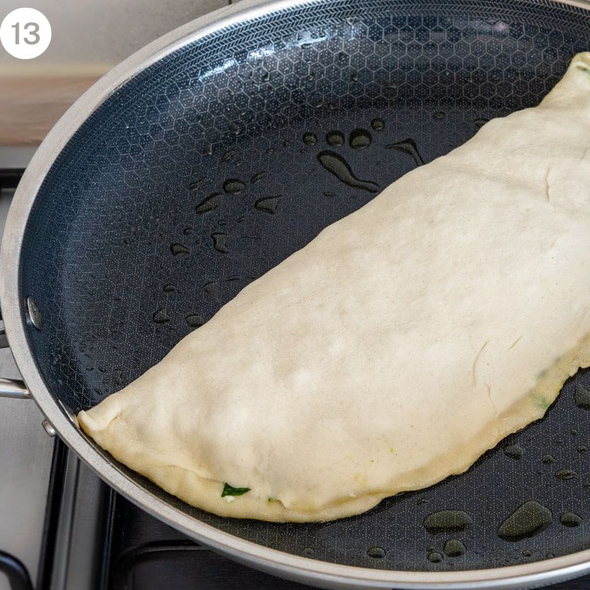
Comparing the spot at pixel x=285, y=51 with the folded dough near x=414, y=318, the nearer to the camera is the folded dough near x=414, y=318.
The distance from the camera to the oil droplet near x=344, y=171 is 20.6 in.
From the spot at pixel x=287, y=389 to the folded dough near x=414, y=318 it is 2.0 in.
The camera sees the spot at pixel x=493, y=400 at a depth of 18.1 in.
